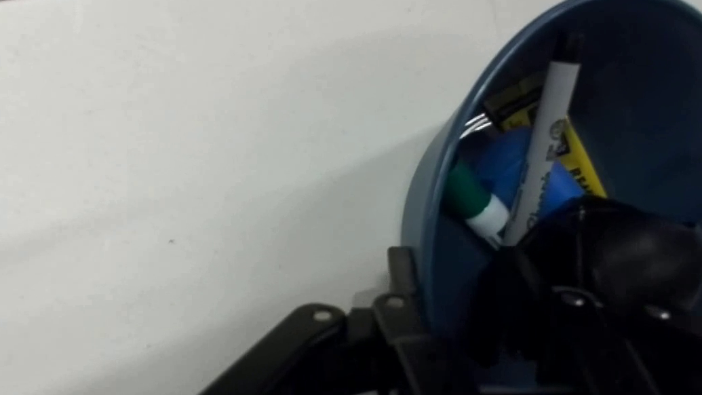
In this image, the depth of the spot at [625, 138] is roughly 22.3 cm.
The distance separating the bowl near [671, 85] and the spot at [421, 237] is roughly 13.3 cm.
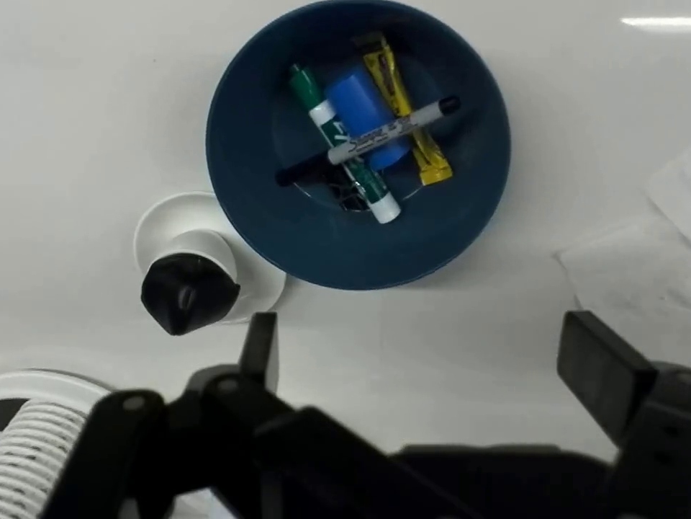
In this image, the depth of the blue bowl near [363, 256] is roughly 36.9 cm.
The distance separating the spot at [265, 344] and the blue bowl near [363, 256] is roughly 24.0 cm.
